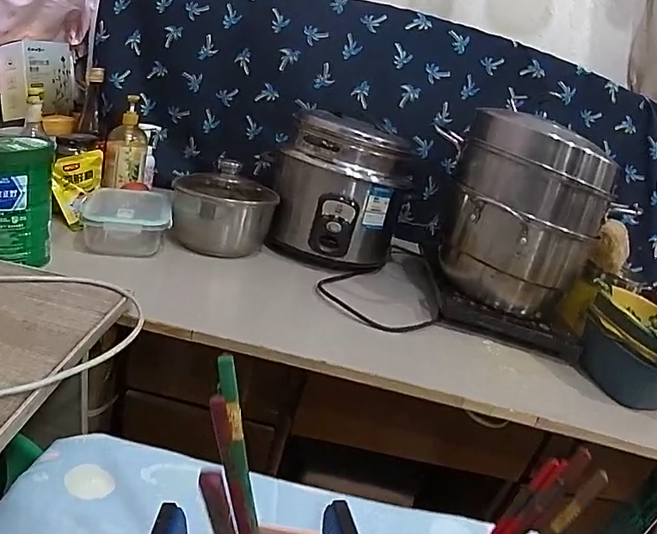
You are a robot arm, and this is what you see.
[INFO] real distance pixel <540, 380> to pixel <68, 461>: 67.8 centimetres
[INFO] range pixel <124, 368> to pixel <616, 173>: 88.9 centimetres
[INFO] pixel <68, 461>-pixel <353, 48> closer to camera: pixel <68, 461>
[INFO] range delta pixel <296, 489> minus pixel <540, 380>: -31.0 centimetres
